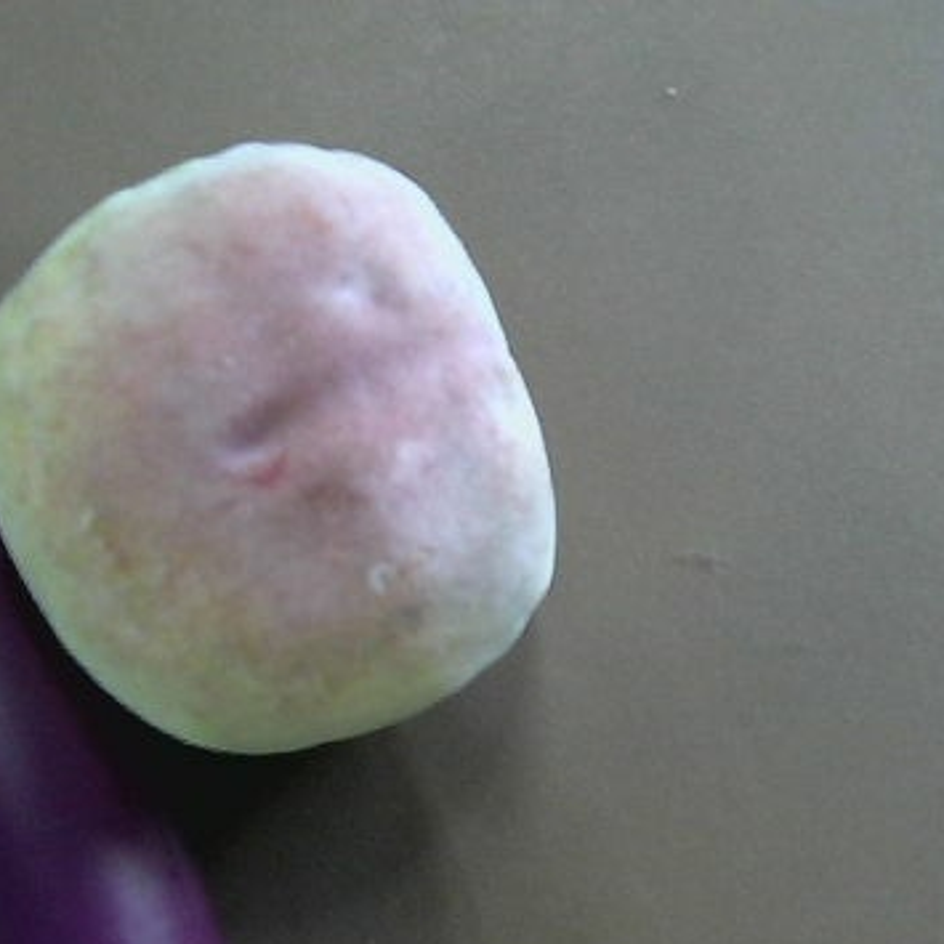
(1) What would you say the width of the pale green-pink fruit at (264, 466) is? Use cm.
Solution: 6.5
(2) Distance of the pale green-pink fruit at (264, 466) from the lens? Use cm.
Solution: 13.7
